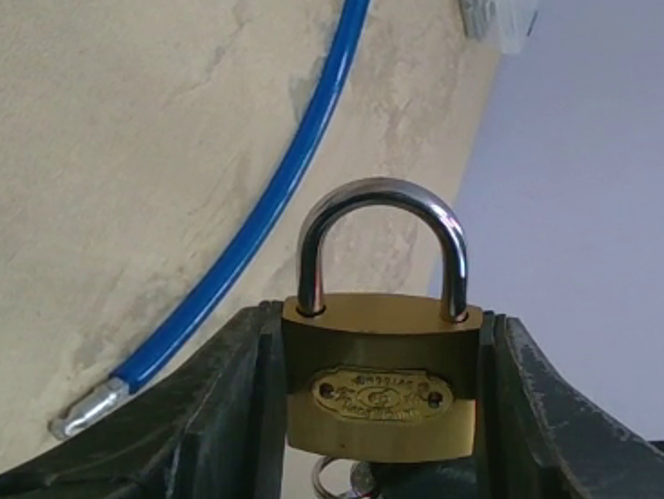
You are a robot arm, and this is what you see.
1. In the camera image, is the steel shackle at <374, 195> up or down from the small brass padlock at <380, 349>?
up
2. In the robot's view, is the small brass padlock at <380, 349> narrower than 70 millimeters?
yes
